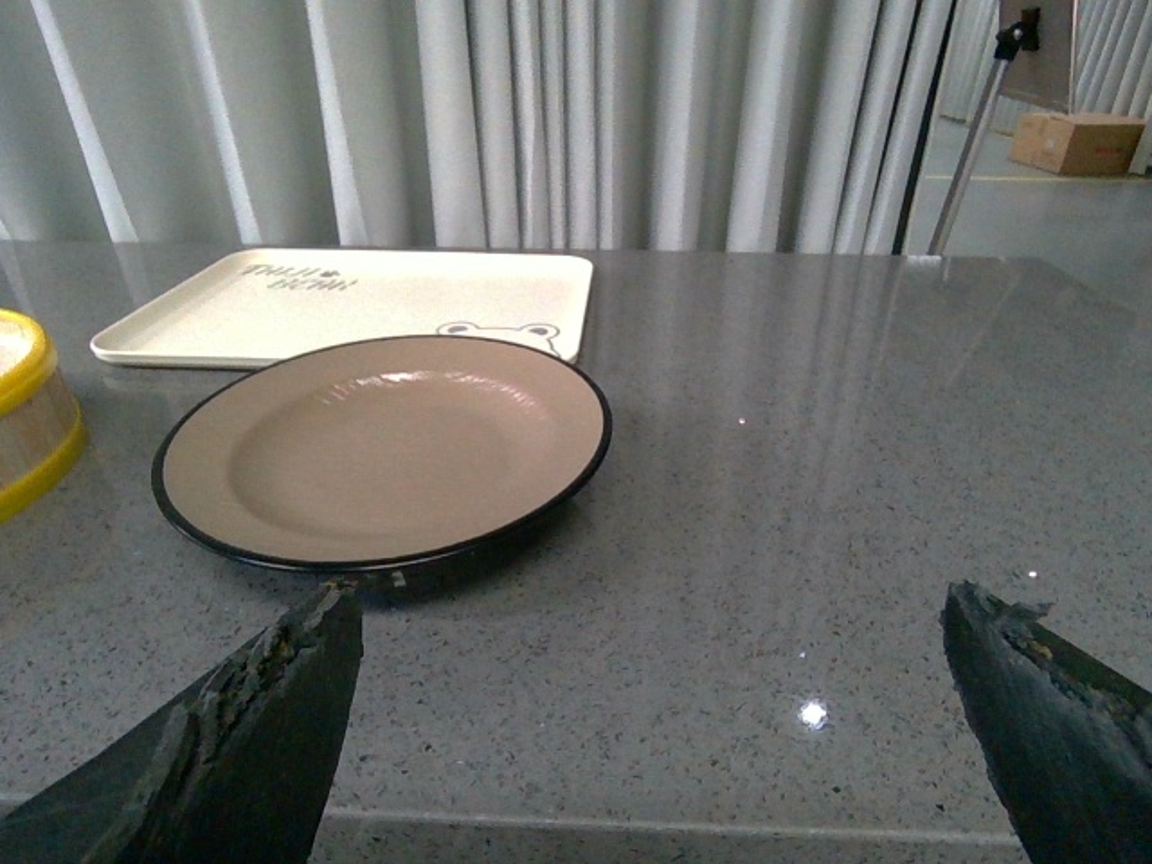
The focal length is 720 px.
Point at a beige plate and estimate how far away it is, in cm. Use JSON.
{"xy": [373, 454], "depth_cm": 39.6}
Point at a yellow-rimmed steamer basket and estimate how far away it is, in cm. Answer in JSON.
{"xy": [42, 427], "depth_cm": 39.5}
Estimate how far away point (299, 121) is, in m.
0.782
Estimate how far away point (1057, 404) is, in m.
0.493
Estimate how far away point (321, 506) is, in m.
0.355
